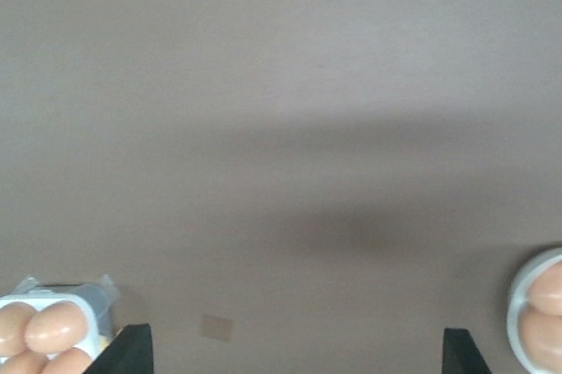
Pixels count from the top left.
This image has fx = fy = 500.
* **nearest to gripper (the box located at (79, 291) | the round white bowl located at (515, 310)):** The round white bowl.
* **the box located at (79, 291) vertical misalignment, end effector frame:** Down: 3.7 inches.
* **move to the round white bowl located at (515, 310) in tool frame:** Right: 6.2 inches; down: 3.5 inches; forward: 8.8 inches.
